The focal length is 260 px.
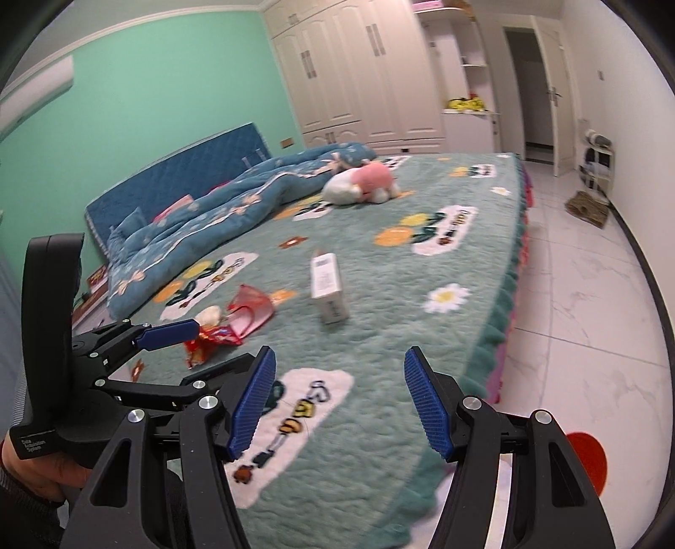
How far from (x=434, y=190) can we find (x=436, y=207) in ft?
0.519

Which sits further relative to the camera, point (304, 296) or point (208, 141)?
point (208, 141)

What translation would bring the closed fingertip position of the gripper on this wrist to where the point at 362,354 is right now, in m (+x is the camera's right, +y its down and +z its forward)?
(0.035, 0.057, 0.223)

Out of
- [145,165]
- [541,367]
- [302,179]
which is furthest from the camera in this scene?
[145,165]

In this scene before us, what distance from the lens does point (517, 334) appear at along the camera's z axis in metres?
0.824

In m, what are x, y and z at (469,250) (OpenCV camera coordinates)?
(0.261, -0.071, 0.461)

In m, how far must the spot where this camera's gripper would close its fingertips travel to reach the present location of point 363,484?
0.167

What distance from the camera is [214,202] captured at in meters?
1.191

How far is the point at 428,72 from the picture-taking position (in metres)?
1.470

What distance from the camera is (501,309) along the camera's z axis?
335 millimetres

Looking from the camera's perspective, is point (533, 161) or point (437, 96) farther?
point (533, 161)

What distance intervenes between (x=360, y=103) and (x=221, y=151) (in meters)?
1.357

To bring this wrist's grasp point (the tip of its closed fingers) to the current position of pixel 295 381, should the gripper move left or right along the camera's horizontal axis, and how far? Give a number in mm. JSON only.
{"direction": "left", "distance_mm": 58}

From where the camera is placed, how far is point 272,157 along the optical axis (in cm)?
243.9

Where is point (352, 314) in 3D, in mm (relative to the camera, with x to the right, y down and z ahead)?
(25, 45, 426)

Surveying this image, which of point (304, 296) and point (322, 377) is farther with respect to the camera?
point (304, 296)

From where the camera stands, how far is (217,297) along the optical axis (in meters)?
0.609

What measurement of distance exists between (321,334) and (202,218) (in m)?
0.983

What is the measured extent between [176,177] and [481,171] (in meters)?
2.089

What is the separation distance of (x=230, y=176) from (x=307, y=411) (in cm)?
227.9

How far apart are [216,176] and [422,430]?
2.336 metres

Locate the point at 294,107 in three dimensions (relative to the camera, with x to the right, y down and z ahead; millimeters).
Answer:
(-478, -2019, 2413)

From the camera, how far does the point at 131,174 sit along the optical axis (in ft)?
4.592

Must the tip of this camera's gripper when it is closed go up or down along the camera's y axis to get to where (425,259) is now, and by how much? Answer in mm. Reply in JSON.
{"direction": "up", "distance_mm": 90}

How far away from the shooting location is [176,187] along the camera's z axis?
1702mm

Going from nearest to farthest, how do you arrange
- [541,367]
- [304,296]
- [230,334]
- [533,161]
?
1. [230,334]
2. [304,296]
3. [541,367]
4. [533,161]

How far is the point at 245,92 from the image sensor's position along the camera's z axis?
195.6cm
